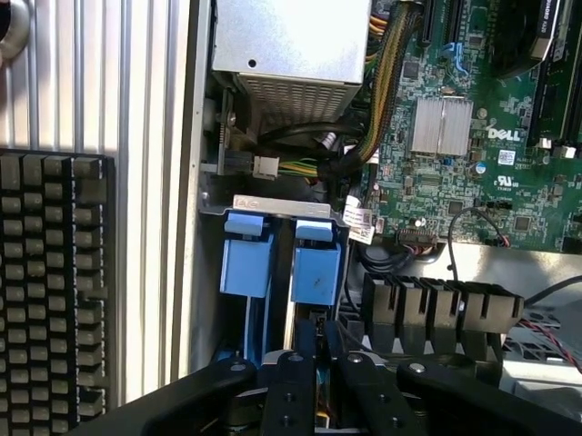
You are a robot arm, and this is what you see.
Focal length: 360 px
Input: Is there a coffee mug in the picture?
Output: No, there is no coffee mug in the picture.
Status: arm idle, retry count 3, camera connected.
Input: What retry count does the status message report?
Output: The status message reports a retry count of 3.
Input: Order the spot @ x=316, y=272 and the spot at pixel x=350, y=304 by distance to the camera: which is closest?
Output: spot @ x=316, y=272
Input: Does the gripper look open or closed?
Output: Closed, or nearly closed
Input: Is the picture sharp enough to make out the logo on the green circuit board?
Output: Yes, the image is clear enough to read the Dell logo on the board.
